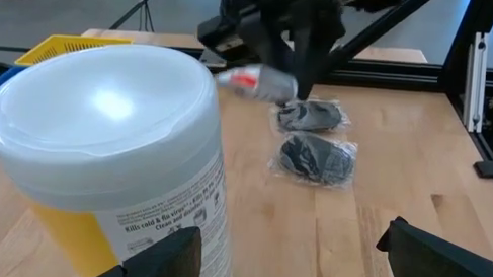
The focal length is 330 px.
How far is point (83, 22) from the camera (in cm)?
287.6
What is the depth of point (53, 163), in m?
0.125
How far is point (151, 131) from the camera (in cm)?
13.5
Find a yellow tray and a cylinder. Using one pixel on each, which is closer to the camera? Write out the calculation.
Yellow tray: pixel (60, 45), depth ≈ 56.9 cm
Cylinder: pixel (100, 122), depth ≈ 14.1 cm
Comparison: 14.1 < 56.9
Answer: cylinder
